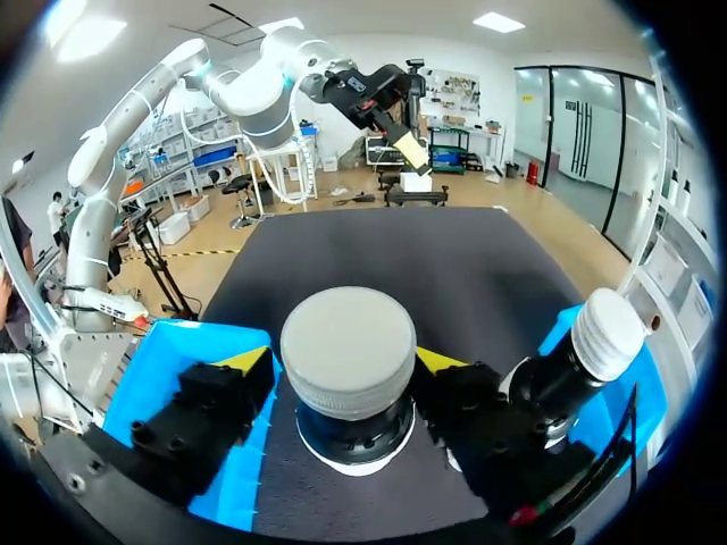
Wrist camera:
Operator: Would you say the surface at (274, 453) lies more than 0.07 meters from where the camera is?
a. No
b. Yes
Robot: b. Yes
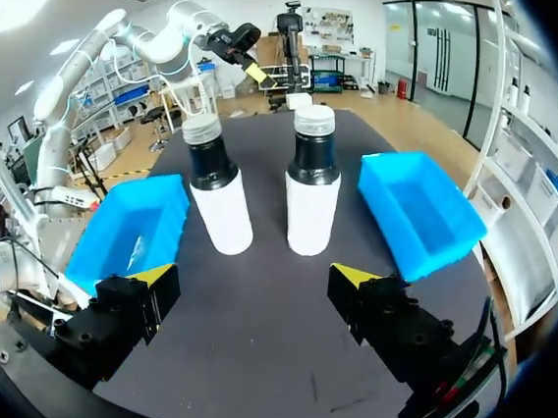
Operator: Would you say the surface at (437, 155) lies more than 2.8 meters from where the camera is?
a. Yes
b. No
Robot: b. No
